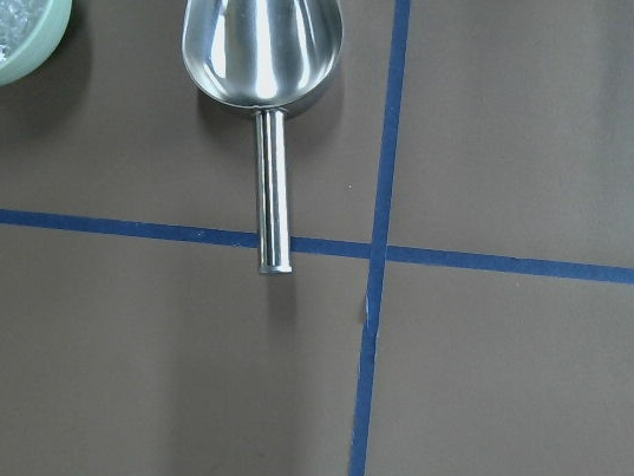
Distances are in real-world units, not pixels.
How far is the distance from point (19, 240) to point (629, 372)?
40.8 cm

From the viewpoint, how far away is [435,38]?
0.357m

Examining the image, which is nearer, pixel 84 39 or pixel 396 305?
pixel 396 305

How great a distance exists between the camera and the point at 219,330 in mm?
361

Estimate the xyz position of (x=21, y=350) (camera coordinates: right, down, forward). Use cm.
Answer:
(-19.7, 7.5, 37.1)

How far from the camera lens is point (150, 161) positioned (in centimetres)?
36.9

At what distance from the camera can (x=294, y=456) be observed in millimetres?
354

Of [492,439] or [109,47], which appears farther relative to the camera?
[109,47]

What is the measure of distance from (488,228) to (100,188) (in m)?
0.258

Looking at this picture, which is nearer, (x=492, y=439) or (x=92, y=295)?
(x=492, y=439)

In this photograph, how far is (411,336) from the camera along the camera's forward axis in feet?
1.150

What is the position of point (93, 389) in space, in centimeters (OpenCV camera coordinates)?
(-14.7, 10.0, 36.6)

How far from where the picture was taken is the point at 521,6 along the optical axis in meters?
0.353

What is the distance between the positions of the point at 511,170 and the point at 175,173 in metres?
0.221

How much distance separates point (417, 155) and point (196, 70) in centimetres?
14.7

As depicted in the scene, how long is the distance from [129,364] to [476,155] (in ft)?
0.872

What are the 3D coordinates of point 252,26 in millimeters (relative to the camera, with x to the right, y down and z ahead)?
(-40, -132, 342)

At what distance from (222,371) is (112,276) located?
0.317ft

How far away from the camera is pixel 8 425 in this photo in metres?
0.369

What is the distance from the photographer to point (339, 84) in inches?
14.23

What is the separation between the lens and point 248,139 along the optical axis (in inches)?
14.37
